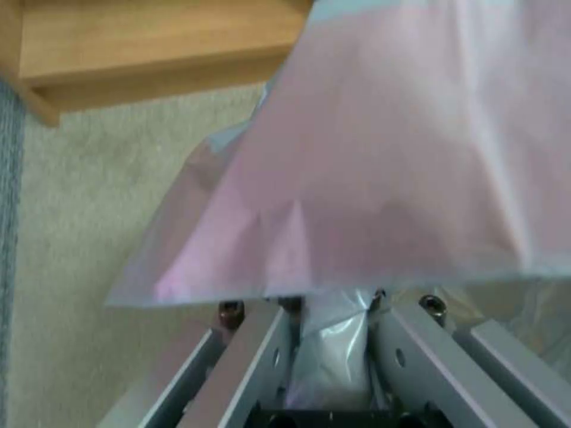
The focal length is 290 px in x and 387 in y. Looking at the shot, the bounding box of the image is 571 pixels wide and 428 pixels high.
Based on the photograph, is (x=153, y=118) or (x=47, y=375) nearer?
(x=47, y=375)

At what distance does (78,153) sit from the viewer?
1.247ft

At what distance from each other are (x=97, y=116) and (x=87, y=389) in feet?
0.849

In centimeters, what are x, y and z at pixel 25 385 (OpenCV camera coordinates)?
(-27.8, 13.8, 31.0)

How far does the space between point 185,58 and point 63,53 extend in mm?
139

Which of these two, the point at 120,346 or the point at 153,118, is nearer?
the point at 120,346

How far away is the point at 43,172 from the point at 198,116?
200 millimetres

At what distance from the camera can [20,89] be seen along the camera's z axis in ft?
1.100

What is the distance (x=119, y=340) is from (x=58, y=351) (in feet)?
0.208

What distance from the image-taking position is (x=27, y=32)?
0.343 m

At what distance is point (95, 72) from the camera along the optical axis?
344mm

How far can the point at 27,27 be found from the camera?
344 mm

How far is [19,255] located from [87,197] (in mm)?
85

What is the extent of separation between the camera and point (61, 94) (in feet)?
1.198

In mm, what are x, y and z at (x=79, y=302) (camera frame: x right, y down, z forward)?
(-238, 78, 336)

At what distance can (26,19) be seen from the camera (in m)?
0.347

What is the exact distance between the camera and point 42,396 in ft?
1.016

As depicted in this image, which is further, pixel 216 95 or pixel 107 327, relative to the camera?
pixel 216 95

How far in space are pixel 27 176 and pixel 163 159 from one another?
165mm

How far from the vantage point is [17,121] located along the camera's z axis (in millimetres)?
384

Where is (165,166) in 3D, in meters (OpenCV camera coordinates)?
(-0.161, -0.047, 0.390)
